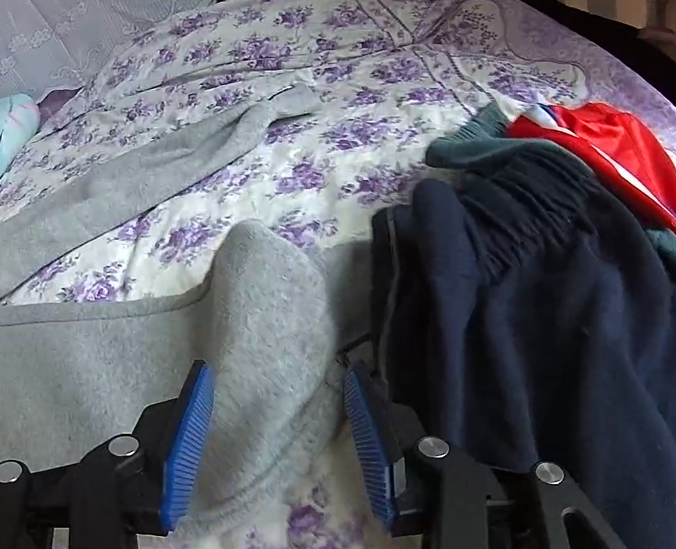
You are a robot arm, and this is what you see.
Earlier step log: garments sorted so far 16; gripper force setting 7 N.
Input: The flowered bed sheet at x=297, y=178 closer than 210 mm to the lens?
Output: no
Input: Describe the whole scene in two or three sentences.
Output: Several pieces of clothing are spread over a white sheet with purple flowers. A grey garment lies on the left and in the middle, while a navy garment with a gathered part lies on the right, near green and shiny red fabric. Two black gripper fingers with blue ridged pads come in from the bottom edge.
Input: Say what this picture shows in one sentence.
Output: A two-fingered gripper reaches over grey, navy, green and red clothes lying on a bed with a purple floral sheet.
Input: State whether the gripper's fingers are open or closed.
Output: The gripper's fingers are open.
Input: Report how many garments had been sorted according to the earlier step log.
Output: The log says 16 garments had been sorted.
